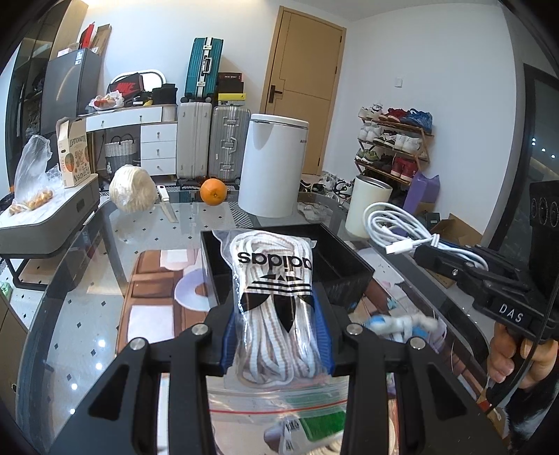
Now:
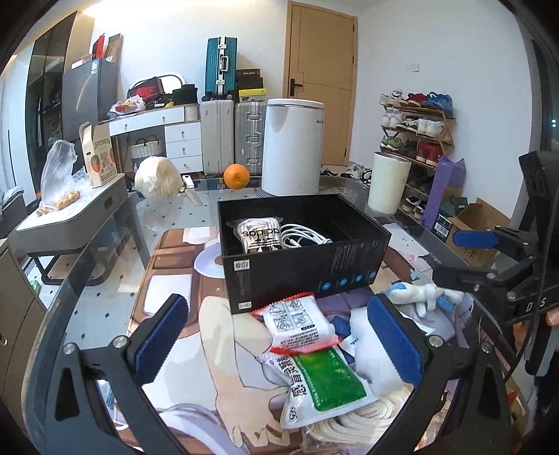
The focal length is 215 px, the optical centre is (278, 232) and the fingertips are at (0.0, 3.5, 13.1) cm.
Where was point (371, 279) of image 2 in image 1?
[351, 309]
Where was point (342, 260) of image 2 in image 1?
[329, 297]
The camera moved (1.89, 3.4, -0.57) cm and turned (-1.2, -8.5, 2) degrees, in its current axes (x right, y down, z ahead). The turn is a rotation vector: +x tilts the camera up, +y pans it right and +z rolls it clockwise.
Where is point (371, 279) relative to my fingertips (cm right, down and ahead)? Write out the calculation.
Match in image 1: (351, 309)
Lens distortion: too large to triangulate
Depth ~ 24.0 cm
Right of the camera ~ 11.3 cm
Down from the camera ~ 5.7 cm
From the fingertips = (right, down, depth) - fingertips = (11.3, 5.7, 24.0) - (0.0, 3.5, 13.1) = (11.3, 2.2, 10.9) cm
Would the fingertips close on that exact spot? no
